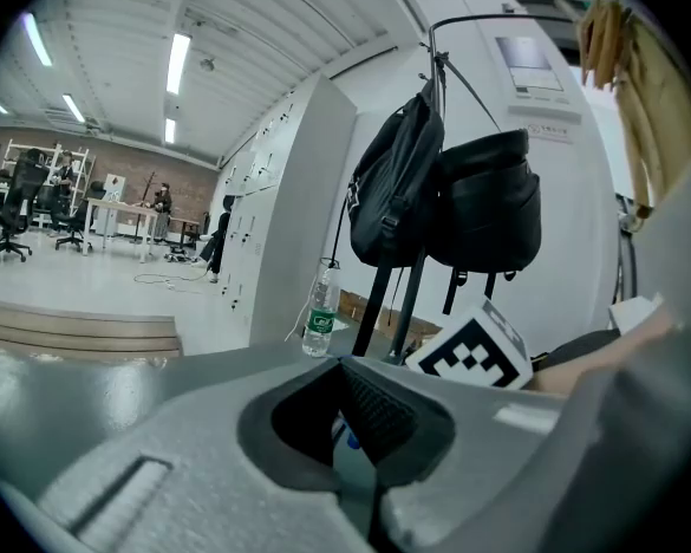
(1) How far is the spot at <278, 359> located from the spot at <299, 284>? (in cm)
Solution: That's roughly 67.5 cm.
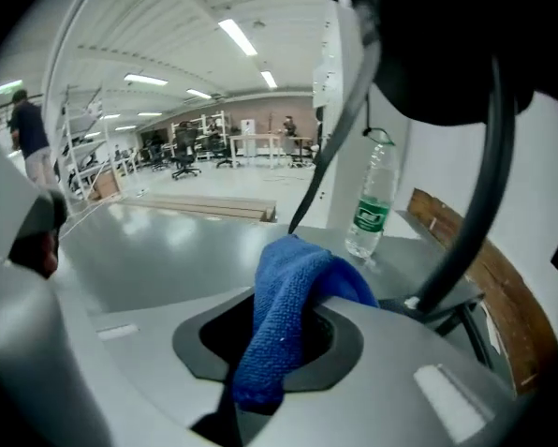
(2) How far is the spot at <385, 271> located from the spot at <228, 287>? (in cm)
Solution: That's roughly 41.9 cm.
